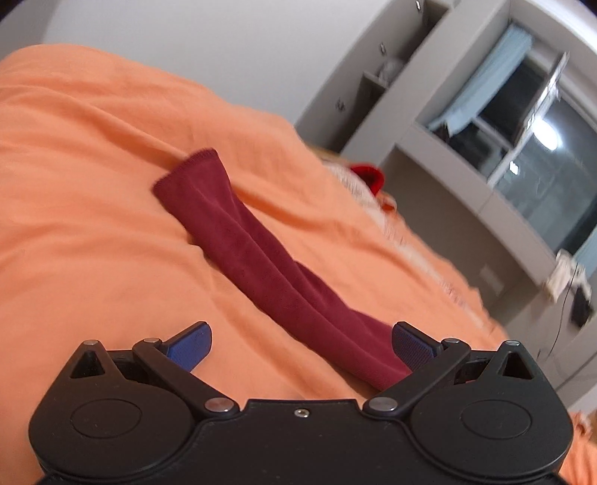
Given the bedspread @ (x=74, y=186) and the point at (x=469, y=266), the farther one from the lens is the point at (x=469, y=266).
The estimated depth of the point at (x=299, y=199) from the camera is 16.6 inches.
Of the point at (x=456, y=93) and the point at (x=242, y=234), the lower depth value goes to the point at (x=242, y=234).
